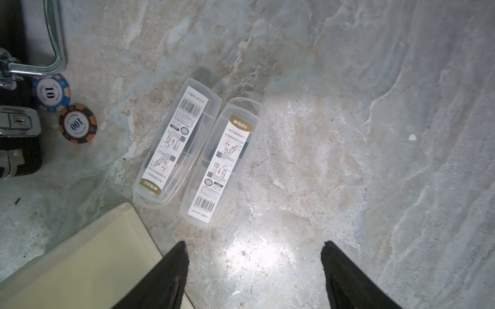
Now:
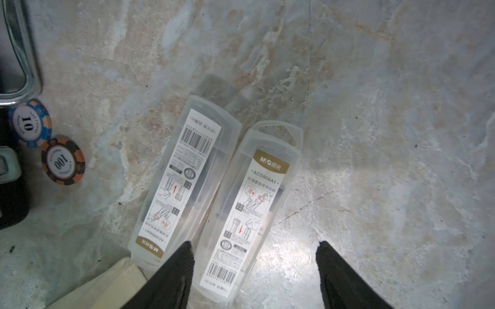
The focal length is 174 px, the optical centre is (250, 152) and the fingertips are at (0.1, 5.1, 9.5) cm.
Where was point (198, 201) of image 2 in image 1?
[189, 153]
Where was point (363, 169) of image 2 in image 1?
[301, 134]
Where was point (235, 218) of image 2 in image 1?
[216, 162]
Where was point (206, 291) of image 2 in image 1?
[192, 219]
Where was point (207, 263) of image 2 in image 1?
[194, 196]
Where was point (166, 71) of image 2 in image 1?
[169, 61]
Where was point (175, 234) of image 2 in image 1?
[171, 176]
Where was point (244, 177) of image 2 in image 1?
[223, 133]
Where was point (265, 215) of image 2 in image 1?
[236, 160]
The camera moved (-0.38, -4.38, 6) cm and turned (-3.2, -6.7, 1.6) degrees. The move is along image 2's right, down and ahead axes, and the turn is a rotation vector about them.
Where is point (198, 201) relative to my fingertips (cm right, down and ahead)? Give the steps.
In image 1: (189, 153)
Lens distortion: small
Corrected for the turn = (189, 153) rotated by (3.2, 6.7, -1.6) degrees = (211, 145)
Disparity in y = 145 − 201 = -56 px
Pixels from centre = 145 − 152 = -7 px
Depth = (focal length × move down − pixels from centre × move ahead) / disparity = (174 × (-4.38) − (-7) × 6) / (-56) = (-762.12 − (-42)) / (-56) = -720.12 / (-56) = 12.9 cm
Right of the camera ≈ -3.9 cm
Down from the camera ≈ 3.4 cm
From the fingertips = (right, down, depth) − fingertips = (-3.9, 3.4, 12.9) − (0.1, 5.1, 9.5) = (-4.0, -1.7, 3.4) cm
Between the fingers? no
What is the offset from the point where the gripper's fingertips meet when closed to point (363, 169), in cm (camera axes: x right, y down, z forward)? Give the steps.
In image 1: (301, 134)
Lens distortion: small
Corrected for the turn = (301, 134) rotated by (3.2, 6.7, -1.6) degrees = (324, 121)
Disparity in y = 121 − 169 = -48 px
Pixels from centre = 121 − 152 = -31 px
Depth = (focal length × move down − pixels from centre × move ahead) / disparity = (174 × (-4.38) − (-31) × 6) / (-48) = (-762.12 − (-186)) / (-48) = -576.12 / (-48) = 12.0 cm
Right of the camera = (x − centre x) × depth / focal length = (363 − 250) × 12.0 / 174 = 7.8 cm
Down from the camera = (y − centre y) × depth / focal length = (169 − 152) × 12.0 / 174 = 1.2 cm
From the fingertips = (right, down, depth) − fingertips = (7.8, 1.2, 12.0) − (0.1, 5.1, 9.5) = (7.7, -3.9, 2.5) cm
Between the fingers? no
